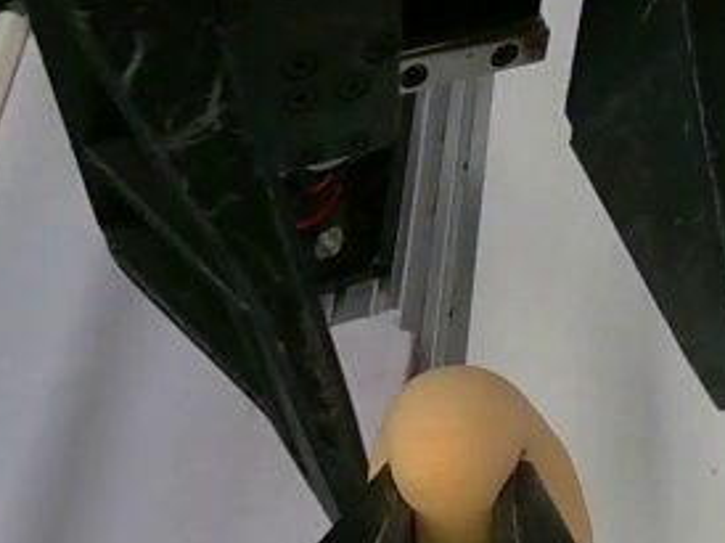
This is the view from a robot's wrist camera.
From where the picture was taken, the surface at (591, 27) is about 188mm away.
In this image, the depth of the surface at (107, 305) is roughly 710mm.
The range from the camera to the surface at (228, 388) is 576mm.
The depth at the surface at (525, 340) is 452mm.
Measured from the camera, the farther of the surface at (3, 115) and the surface at (493, 25) is the surface at (3, 115).
